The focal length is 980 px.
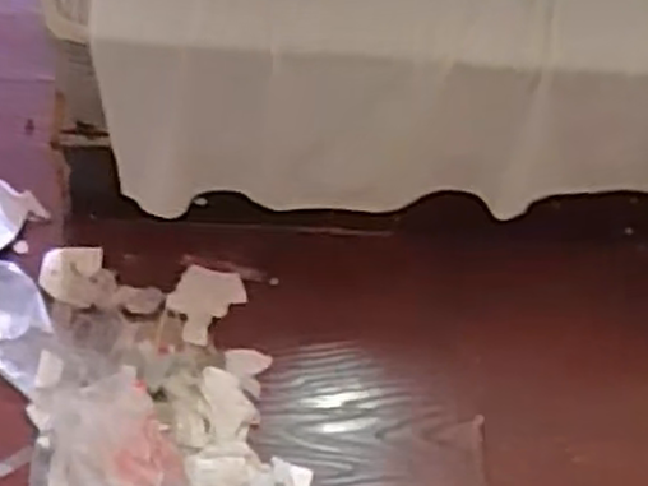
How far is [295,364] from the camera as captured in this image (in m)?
1.50

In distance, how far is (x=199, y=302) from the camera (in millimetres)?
1485

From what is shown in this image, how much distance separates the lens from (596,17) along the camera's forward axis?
1328 mm

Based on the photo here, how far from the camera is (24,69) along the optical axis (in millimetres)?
1697

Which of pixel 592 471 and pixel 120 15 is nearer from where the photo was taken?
pixel 120 15

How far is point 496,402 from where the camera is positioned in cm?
148.2

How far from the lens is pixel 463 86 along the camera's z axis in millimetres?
1310

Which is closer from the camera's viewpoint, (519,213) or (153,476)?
(153,476)

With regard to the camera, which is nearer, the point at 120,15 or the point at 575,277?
the point at 120,15

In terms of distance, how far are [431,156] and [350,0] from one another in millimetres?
259

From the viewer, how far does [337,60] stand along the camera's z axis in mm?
1222

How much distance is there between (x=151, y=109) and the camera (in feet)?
4.24

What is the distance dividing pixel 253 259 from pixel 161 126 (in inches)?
11.79

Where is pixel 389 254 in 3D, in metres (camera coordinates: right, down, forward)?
(0.100, 0.018, 1.545)

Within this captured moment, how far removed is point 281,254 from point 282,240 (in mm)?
22

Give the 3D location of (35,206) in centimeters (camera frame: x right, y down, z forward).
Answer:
(-44.6, -5.8, 148.8)

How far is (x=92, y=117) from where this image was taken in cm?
131.6

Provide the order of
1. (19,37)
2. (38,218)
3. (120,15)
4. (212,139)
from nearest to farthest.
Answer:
(120,15) < (212,139) < (38,218) < (19,37)

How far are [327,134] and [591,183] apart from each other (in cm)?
41.9

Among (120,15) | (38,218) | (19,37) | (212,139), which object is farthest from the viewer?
(19,37)

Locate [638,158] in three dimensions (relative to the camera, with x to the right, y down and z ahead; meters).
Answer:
(0.439, -0.117, 1.442)

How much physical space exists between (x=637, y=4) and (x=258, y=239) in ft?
2.03

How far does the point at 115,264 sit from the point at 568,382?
0.70 meters
